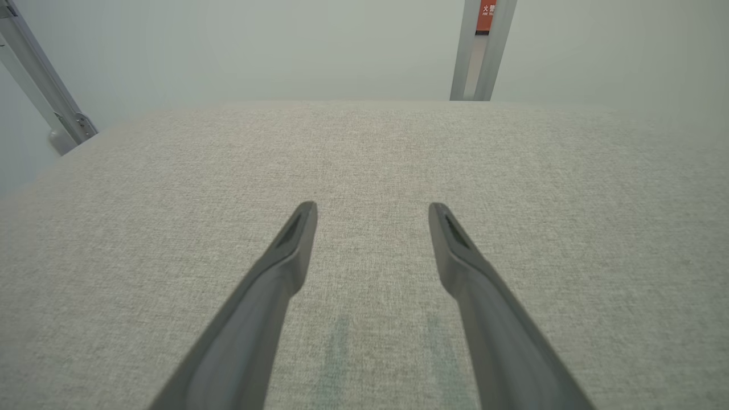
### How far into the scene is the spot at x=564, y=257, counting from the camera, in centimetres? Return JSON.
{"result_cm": 16.4}

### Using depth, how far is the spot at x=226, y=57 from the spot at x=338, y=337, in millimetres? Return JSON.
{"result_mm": 651}

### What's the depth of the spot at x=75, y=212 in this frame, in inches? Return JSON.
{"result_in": 8.4}

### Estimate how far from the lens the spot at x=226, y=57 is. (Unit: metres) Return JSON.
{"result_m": 0.590}

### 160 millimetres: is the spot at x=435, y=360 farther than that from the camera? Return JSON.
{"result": false}

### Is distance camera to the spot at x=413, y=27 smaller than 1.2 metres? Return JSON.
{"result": true}

